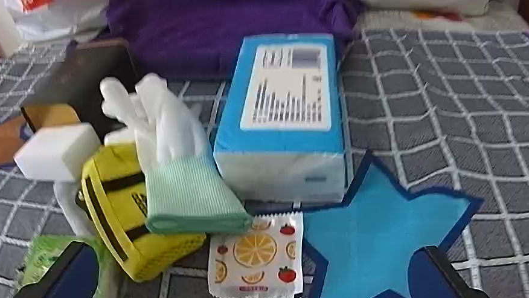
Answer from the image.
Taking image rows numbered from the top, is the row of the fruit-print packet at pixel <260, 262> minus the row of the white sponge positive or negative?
positive
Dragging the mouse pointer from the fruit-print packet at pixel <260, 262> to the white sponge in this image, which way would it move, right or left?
left
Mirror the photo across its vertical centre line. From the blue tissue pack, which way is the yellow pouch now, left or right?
right
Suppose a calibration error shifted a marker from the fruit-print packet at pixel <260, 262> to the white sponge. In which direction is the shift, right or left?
left
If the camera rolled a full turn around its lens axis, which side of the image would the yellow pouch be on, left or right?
left
